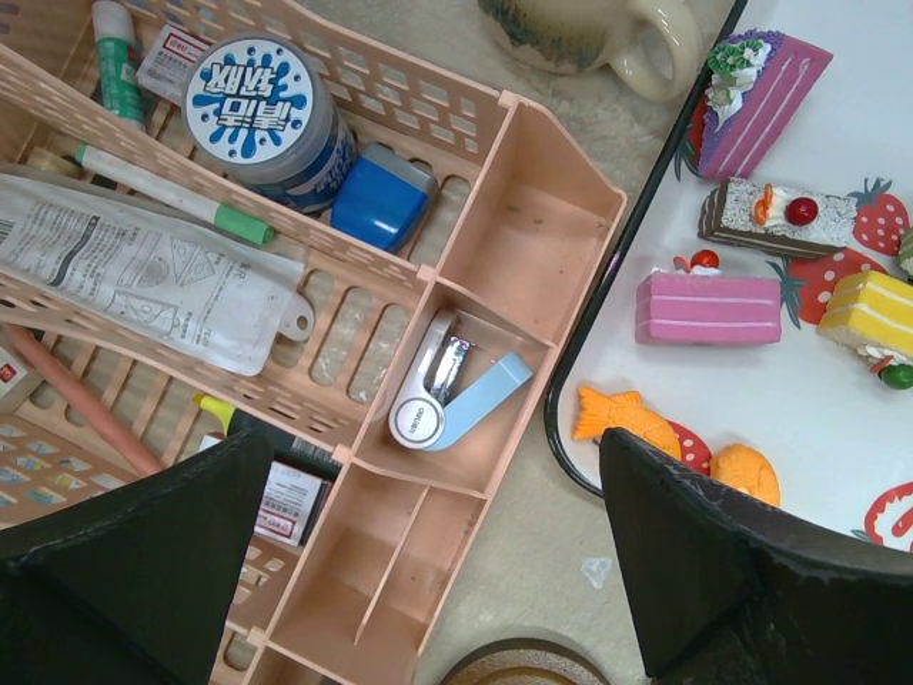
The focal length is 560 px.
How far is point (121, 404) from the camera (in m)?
0.315
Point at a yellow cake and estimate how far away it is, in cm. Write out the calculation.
Pixel: (870, 307)
Edge pixels: (864, 348), (873, 271)
Apparent span = √((873 - 864)² + (348 - 271)²) = 78 px
Physical span ≈ 3.9 cm
Depth = focal length · physical span / apparent span = 560 · 3.9 / 78 = 28.0 cm
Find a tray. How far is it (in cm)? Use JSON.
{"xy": [801, 398], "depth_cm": 29.8}
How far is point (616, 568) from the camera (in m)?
0.300
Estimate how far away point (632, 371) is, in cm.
30.3
